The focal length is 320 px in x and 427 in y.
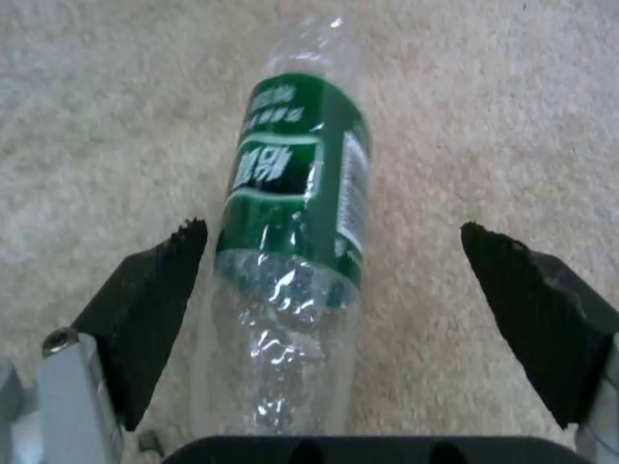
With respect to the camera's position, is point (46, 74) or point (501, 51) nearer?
point (46, 74)

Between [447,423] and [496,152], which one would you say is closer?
[447,423]

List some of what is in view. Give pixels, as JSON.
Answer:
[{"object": "crumpled clear bottle", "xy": [293, 213]}]

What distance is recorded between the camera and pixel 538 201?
204mm

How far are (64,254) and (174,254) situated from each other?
8.6 cm

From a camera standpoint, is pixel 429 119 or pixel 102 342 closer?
pixel 102 342

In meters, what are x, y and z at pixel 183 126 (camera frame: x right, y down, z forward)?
(-0.073, -0.046, 0.178)

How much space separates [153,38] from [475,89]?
222 mm

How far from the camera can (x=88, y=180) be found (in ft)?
0.521

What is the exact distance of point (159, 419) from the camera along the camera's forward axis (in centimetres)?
13.0

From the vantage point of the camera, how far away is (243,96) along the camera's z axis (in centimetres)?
19.2

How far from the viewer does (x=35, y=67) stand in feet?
0.574

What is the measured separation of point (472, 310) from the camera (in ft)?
0.559

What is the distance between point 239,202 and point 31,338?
0.332 ft

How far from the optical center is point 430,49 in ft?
0.772

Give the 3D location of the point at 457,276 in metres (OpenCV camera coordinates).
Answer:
(0.081, 0.018, 0.176)

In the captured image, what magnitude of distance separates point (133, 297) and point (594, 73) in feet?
1.155

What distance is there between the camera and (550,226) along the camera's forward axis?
199 millimetres
